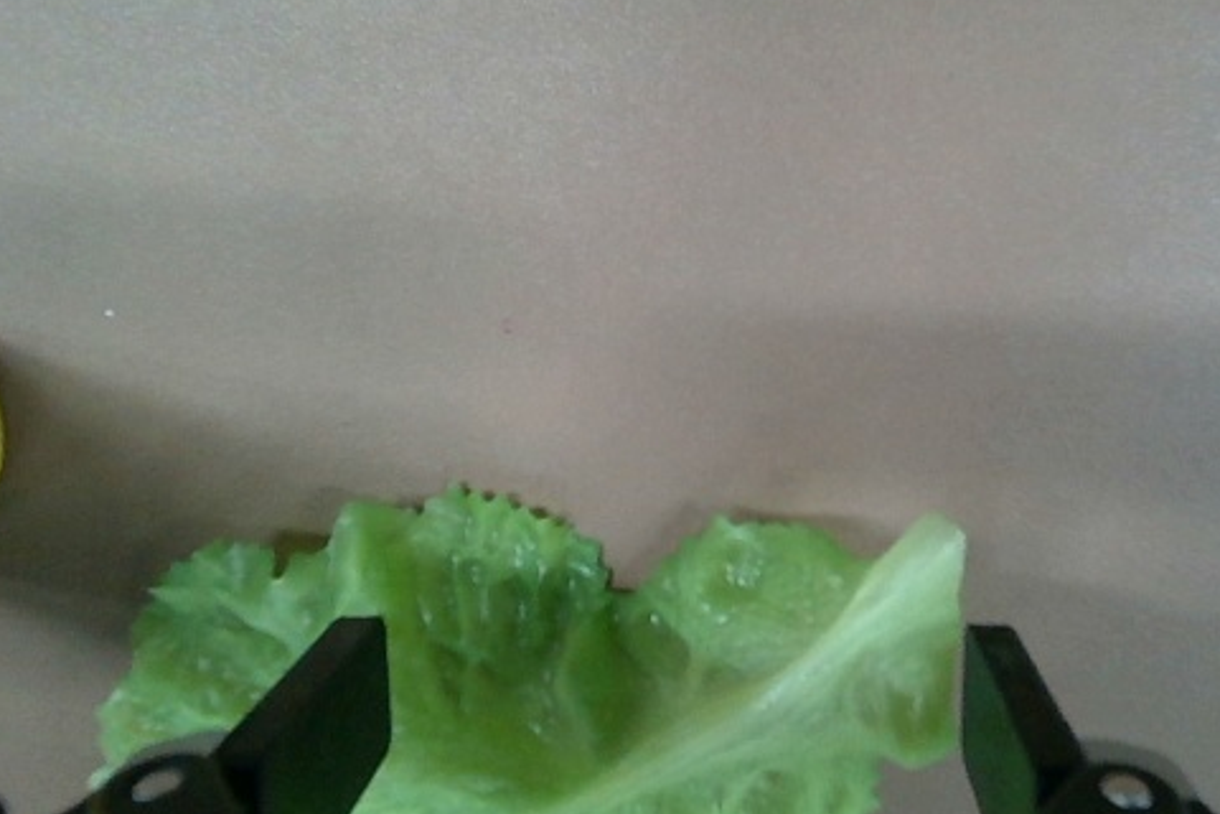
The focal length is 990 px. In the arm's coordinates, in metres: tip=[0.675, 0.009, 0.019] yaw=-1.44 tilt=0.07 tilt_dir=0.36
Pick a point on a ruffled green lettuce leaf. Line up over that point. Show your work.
Ruffled green lettuce leaf: at (593, 695)
Spot straight below the gripper: (686, 638)
Gap right in the image: about -0.017 m
Gap up in the image: about -0.012 m
Image right, in the arm's axes = (cos(yaw), sin(yaw)) = (cos(-1.44), sin(-1.44)) = (0.130, -0.991)
Image up, in the arm's axes = (-sin(yaw), cos(yaw)) = (0.991, 0.130)
Move = gap right * image right + gap up * image up = -0.017 * (0.130, -0.991) + (-0.012) * (0.991, 0.130) = (-0.014, 0.015) m
Target = tip + move = (0.675, 0.009) + (-0.014, 0.015) = (0.661, 0.024) m
Length of the move = sqrt((-0.014)^2 + 0.015^2) = 0.021 m
Already lined up (within 0.02 m)? 0.021 >= 0.02, so no
